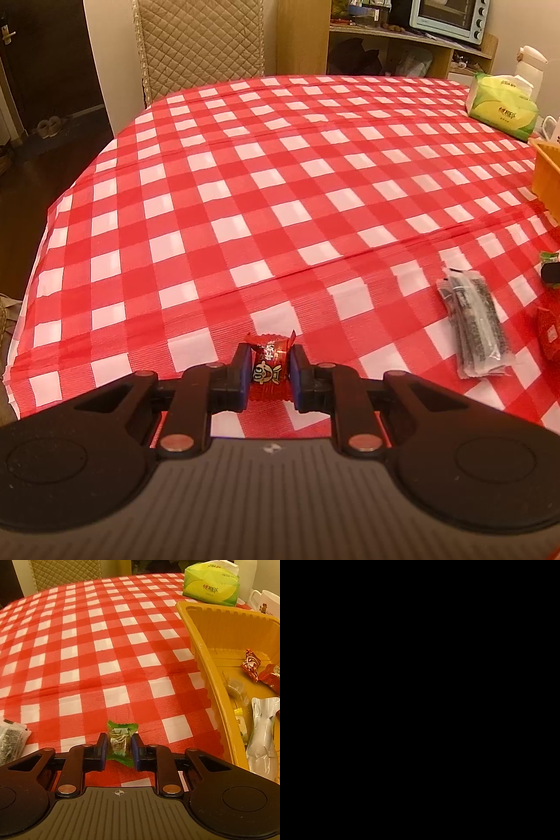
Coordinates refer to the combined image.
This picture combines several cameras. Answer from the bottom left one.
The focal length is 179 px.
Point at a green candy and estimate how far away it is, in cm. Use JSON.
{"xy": [120, 740], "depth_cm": 12.8}
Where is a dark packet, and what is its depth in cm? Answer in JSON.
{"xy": [5, 742], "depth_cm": 16.2}
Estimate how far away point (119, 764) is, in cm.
16.4
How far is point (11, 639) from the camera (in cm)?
31.9
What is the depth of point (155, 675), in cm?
22.2
